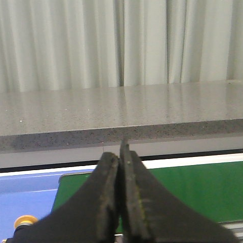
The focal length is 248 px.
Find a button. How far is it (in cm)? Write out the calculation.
Location: (25, 221)
Edges: (14, 223), (35, 217)
Size in the image = sqrt((35 - 14)^2 + (223 - 217)^2) = 22 px
Actual size ≈ 3.3 cm
Distance from the camera = focal length * actual size / size in the image = 248 * 3.3 / 22 = 37.2 cm
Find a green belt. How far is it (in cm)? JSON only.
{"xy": [209, 187], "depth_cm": 37.9}
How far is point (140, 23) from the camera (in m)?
1.112
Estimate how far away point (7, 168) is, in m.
0.615
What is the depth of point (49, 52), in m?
1.131
